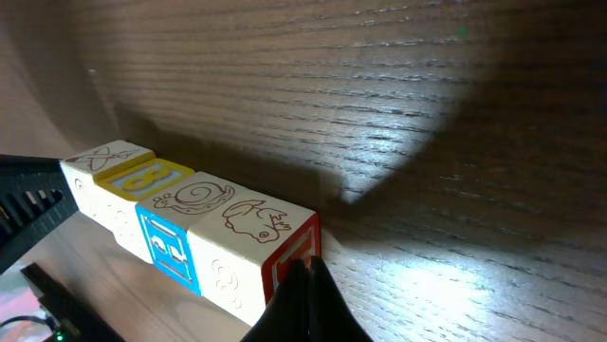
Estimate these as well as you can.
The surface at (431, 117) or the surface at (273, 86), farther from camera?
the surface at (273, 86)
quick check: the surface at (72, 22) or the surface at (144, 217) closer to cam?
the surface at (144, 217)
Guess how far the surface at (315, 239) is from the lens.
102 mm
